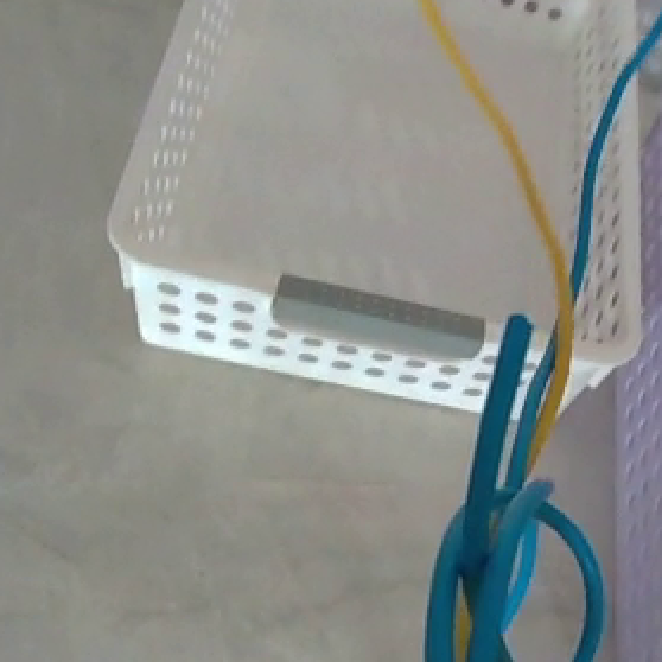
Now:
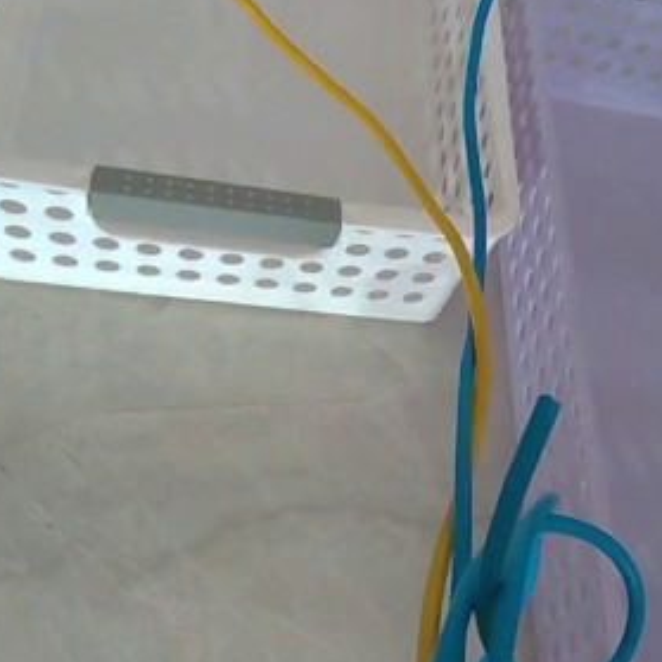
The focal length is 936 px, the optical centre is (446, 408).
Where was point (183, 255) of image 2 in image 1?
[340, 349]
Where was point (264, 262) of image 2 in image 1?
[409, 362]
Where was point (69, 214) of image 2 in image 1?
[252, 308]
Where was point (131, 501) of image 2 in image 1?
[272, 559]
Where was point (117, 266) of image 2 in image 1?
[282, 352]
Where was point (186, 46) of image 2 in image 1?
[356, 157]
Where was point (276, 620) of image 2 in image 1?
out of view
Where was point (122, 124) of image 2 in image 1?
[295, 224]
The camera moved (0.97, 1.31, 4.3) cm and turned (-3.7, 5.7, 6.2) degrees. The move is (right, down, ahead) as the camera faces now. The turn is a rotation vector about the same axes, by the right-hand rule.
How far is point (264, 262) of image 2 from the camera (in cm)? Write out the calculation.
In image 1: (409, 362)
Lens distortion: small
With the camera's turn undone = (409, 362) rotated by (3.7, -5.7, -6.2) degrees = (307, 310)
Disparity in y = 310 - 262 = 48 px
Pixels from centre = 310 - 408 = -98 px
Depth = (focal length · move down - pixels from centre · move ahead) / disparity = (936 · 1.31 - (-98) · 4.3) / 48 = (1226.16 - (-421.4)) / 48 = 1647.56 / 48 = 34.3 cm
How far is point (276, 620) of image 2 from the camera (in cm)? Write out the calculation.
In image 1: out of view, so can't triangulate
Estimated depth ≈ 32.7 cm
